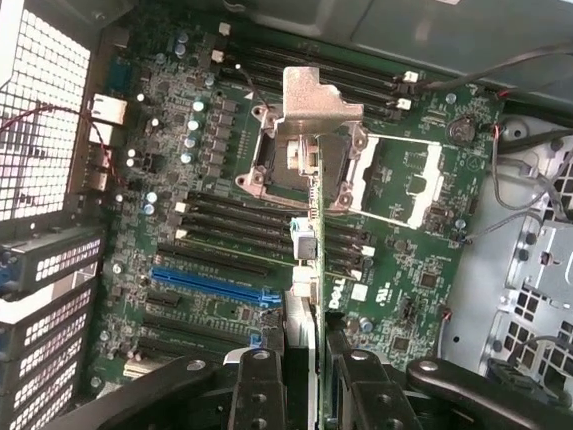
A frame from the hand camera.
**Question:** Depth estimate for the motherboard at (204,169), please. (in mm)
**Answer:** 309 millimetres.

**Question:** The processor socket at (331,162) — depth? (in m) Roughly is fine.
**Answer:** 0.31 metres.

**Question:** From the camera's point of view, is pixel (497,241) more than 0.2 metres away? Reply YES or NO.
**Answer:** YES.

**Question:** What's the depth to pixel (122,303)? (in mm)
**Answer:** 322 millimetres.

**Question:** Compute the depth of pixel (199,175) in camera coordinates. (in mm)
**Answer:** 311 millimetres.

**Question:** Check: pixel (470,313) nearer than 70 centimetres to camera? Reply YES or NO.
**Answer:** YES.

